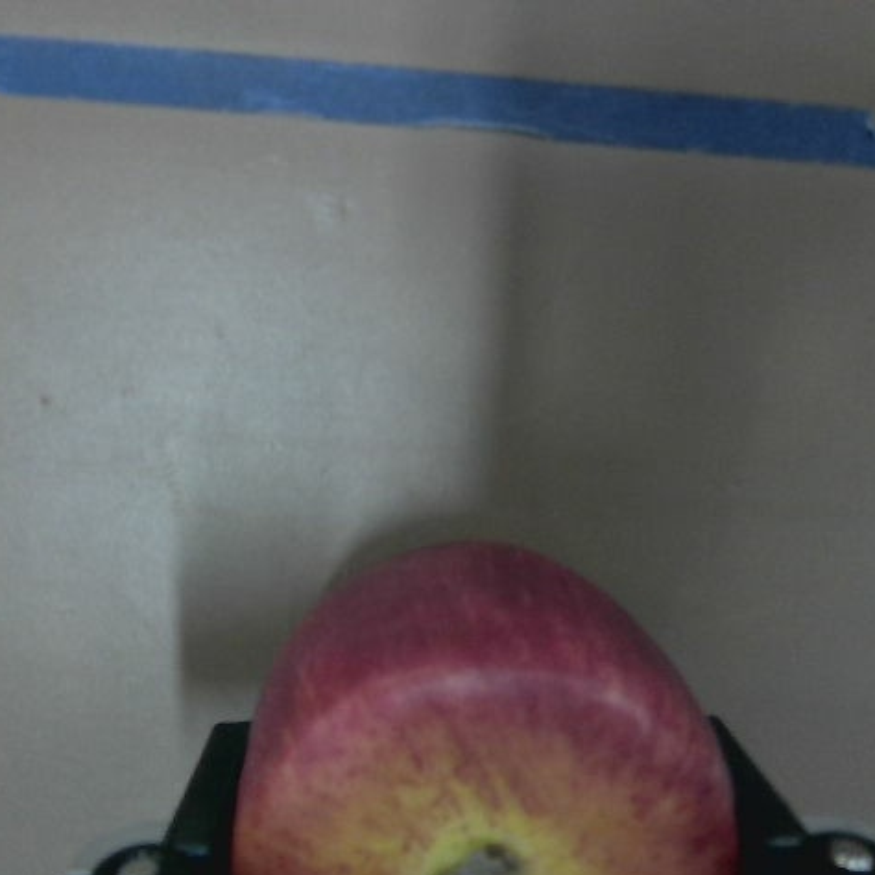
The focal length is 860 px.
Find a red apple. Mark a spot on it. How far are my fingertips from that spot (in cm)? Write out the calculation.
Where the fingertips would meet: pixel (462, 753), depth ≈ 16.0 cm
Red apple: pixel (471, 720), depth ≈ 12.8 cm
Forward = object depth - fingertip depth = 12.8 - 16.0 = -3.2 cm
Right of the fingertips ≈ -0.1 cm
Down from the fingertips ≈ -1.6 cm
Distance = sqrt(forward^2 + right^2 + down^2) = sqrt((-3.2)^2 + (-0.1)^2 + (-1.6)^2) = 3.6 cm
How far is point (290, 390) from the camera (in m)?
0.17
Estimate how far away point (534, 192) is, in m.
0.16
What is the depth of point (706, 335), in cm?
16.6
